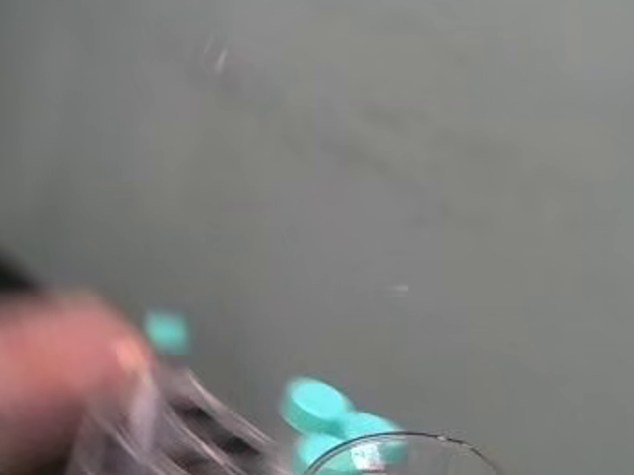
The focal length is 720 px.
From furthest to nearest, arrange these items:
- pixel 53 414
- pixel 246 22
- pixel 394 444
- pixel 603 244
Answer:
pixel 246 22, pixel 603 244, pixel 53 414, pixel 394 444

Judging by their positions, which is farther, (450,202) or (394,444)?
(450,202)

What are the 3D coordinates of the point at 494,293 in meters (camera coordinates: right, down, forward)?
(0.175, 0.056, 0.699)

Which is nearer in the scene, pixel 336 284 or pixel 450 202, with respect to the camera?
pixel 450 202

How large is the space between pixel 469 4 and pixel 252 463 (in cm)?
47.6

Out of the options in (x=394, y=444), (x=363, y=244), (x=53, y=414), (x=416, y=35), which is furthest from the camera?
(x=363, y=244)

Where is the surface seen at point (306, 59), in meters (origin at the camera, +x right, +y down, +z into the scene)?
(-0.010, -0.193, 0.789)

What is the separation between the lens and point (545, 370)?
678 millimetres

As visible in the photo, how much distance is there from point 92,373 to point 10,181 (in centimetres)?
76.3

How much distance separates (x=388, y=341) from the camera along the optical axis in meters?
0.78

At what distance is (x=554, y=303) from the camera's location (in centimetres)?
66.6

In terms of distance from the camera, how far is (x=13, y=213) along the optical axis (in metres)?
1.14

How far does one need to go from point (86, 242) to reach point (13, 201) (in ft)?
0.58

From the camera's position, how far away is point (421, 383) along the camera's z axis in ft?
2.48

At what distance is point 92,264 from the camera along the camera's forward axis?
1.04 meters

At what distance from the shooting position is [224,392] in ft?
3.04

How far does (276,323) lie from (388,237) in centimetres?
19.1

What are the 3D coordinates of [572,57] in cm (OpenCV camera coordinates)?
(22.7, -15.9, 63.1)

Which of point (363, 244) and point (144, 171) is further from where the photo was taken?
point (144, 171)

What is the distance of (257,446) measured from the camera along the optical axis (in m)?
0.42

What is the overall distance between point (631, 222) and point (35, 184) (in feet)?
2.77

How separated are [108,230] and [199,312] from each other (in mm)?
191

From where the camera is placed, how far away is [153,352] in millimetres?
393
